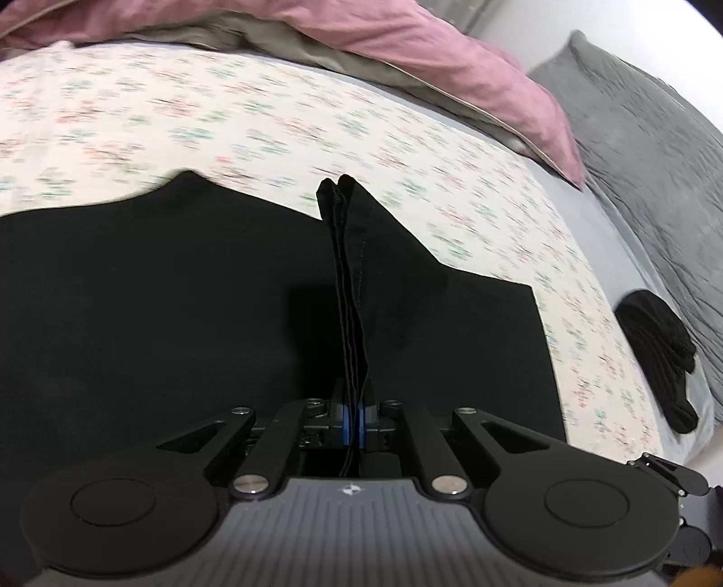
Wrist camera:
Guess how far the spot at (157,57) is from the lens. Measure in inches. About 11.7 inches from the camera.
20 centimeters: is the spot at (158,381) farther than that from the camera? no
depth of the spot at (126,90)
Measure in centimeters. Roughly 24.1 centimeters from the viewpoint.
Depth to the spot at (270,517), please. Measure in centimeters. That's 5.2 centimeters.
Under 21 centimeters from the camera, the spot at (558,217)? no
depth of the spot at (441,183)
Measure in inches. 14.4 inches.
